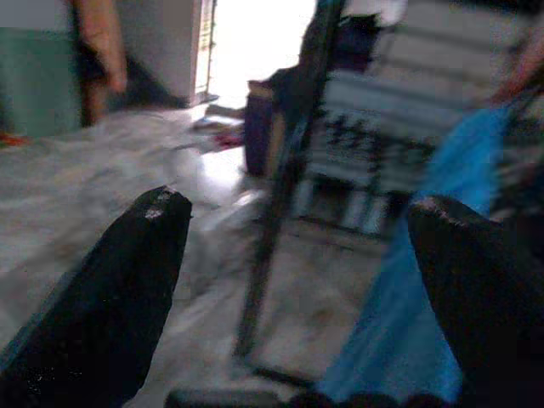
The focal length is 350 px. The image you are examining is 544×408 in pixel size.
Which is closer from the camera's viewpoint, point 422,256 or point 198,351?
point 422,256

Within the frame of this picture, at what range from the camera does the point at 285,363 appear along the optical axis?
85.6 centimetres

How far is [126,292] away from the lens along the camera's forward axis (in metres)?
0.063

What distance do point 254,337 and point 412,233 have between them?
2.813 ft

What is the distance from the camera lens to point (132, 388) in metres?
0.071

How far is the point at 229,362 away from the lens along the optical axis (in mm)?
848

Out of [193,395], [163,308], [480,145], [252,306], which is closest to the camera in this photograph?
[193,395]

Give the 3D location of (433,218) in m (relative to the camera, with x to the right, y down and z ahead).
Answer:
(0.041, 0.004, 0.087)

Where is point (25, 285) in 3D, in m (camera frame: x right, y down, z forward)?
(-0.658, 0.225, 0.921)

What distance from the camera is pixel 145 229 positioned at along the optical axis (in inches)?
2.88

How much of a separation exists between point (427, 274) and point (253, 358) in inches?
33.28

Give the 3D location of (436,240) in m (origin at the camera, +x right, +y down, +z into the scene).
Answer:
(0.041, 0.010, 0.086)

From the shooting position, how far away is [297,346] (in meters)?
0.895

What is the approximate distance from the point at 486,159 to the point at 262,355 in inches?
30.95

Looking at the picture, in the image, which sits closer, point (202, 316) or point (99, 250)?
point (99, 250)

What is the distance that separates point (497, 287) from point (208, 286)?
100.7cm

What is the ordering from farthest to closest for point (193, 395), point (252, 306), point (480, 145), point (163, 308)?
point (252, 306), point (480, 145), point (163, 308), point (193, 395)

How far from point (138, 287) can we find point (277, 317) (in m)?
0.940

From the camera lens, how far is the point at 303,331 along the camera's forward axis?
3.052 feet

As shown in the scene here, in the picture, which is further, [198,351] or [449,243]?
[198,351]

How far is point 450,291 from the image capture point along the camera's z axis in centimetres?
8.0

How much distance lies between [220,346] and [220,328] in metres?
0.050

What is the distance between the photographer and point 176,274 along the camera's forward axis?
9.4 centimetres
